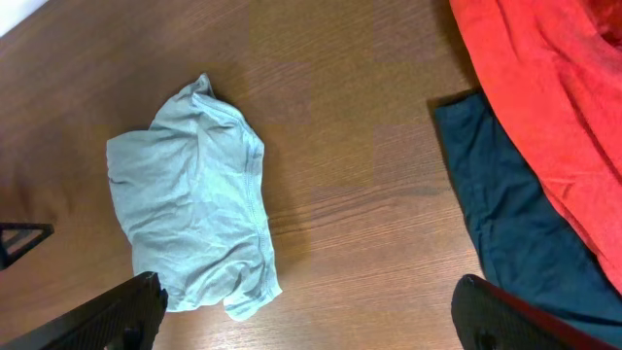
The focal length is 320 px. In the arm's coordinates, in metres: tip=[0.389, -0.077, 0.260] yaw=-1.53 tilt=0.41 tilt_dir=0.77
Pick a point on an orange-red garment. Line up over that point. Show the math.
Orange-red garment: pixel (544, 97)
Where the gripper would land: (376, 178)
Offset right in the image ~ 0.142 m
Offset up in the image ~ 0.080 m
Image right, in the arm's axes = (cos(yaw), sin(yaw)) = (cos(-1.53), sin(-1.53)) = (0.041, -0.999)
Image up, in the arm's axes = (-sin(yaw), cos(yaw)) = (0.999, 0.041)
Move = offset right * image right + offset up * image up = 0.142 * (0.041, -0.999) + 0.080 * (0.999, 0.041) = (0.086, -0.139) m
Goal = tip + move = (0.389, -0.077) + (0.086, -0.139) = (0.475, -0.216) m
Distance to move = sqrt(0.086**2 + (-0.139)**2) = 0.163 m
Lined up before moving (within 0.02 m)? 0.163 >= 0.02, so no
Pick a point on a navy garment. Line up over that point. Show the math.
Navy garment: pixel (514, 224)
Where the gripper would land: (376, 178)
Offset right in the image ~ 0.134 m
Offset up in the image ~ -0.036 m
Image right, in the arm's axes = (cos(yaw), sin(yaw)) = (cos(-1.53), sin(-1.53)) = (0.041, -0.999)
Image up, in the arm's axes = (-sin(yaw), cos(yaw)) = (0.999, 0.041)
Move = offset right * image right + offset up * image up = 0.134 * (0.041, -0.999) + (-0.036) * (0.999, 0.041) = (-0.030, -0.135) m
Goal = tip + move = (0.389, -0.077) + (-0.030, -0.135) = (0.359, -0.212) m
Distance to move = sqrt((-0.030)**2 + (-0.135)**2) = 0.138 m
Lined up before moving (within 0.02 m)? 0.138 >= 0.02, so no
